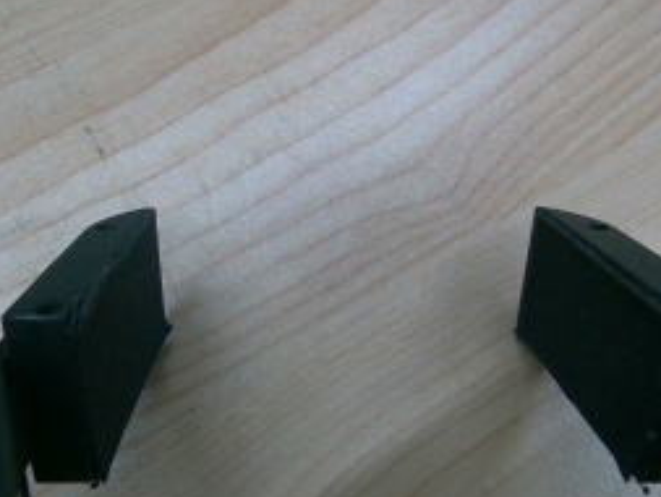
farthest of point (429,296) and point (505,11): point (505,11)
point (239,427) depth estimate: 10.0 centimeters
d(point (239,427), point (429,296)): 4.3 centimeters
